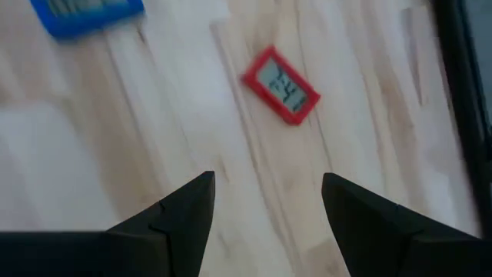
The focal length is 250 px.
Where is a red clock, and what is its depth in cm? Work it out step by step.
Position in the image: (270, 77)
Edges: (254, 60), (309, 111)
Apparent span = sqrt((309 - 254)^2 + (111 - 60)^2) = 75 px
Physical span: about 6.3 cm
Distance from the camera = focal length * physical span / apparent span = 250 * 6.3 / 75 = 21.0 cm
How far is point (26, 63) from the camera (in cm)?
16.4
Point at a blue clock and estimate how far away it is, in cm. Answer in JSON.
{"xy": [72, 18], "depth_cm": 15.7}
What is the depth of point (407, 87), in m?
0.26
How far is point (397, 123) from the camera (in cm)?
25.6
